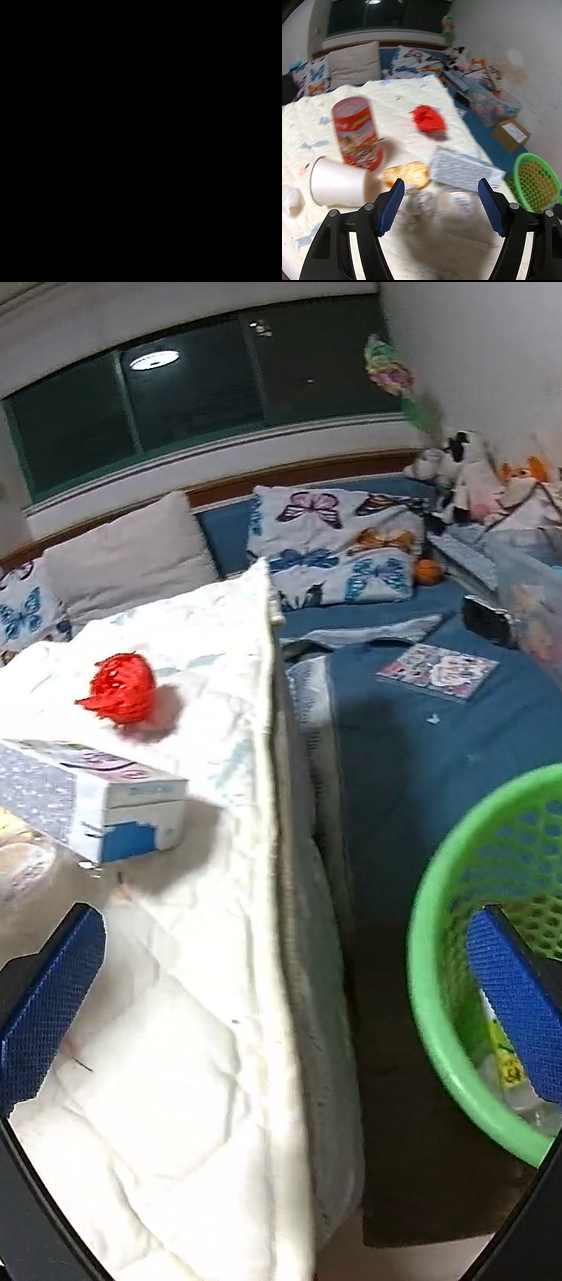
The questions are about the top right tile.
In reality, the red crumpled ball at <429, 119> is 60 millimetres wide.
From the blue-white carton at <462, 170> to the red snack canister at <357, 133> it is 143 millimetres.
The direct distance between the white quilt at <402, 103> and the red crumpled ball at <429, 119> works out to 148 millimetres.
